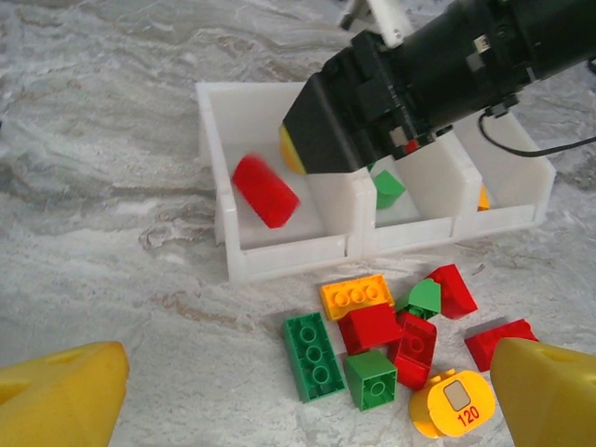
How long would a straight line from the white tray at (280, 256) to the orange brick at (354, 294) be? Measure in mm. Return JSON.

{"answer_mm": 84}

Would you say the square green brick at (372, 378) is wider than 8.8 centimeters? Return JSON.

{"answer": false}

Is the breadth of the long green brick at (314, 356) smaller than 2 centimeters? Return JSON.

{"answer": false}

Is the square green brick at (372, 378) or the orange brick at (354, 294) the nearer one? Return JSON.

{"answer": "square green brick"}

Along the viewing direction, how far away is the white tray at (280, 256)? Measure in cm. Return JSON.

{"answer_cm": 30.2}

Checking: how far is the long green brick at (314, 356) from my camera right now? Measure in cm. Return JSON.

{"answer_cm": 29.4}

